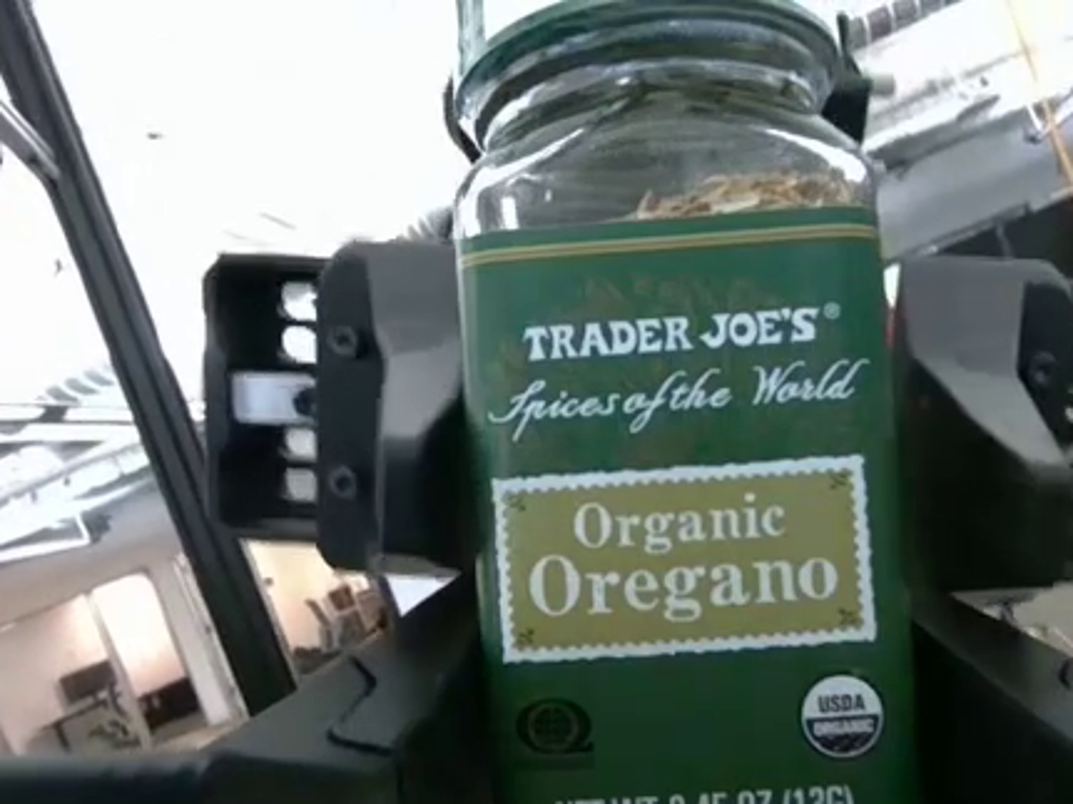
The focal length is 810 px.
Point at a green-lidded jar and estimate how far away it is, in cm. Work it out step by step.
Location: (698, 613)
Endpoints: (476, 462), (893, 434)
Apparent size = √((893 − 476)² + (462 − 434)²) = 418 px
Physical size ≈ 3.9 cm
Depth = focal length × physical size ÷ apparent size = 810 × 3.9 ÷ 418 = 7.6 cm
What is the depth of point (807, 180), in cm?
7.6
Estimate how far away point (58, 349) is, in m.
3.912
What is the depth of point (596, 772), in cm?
7.1
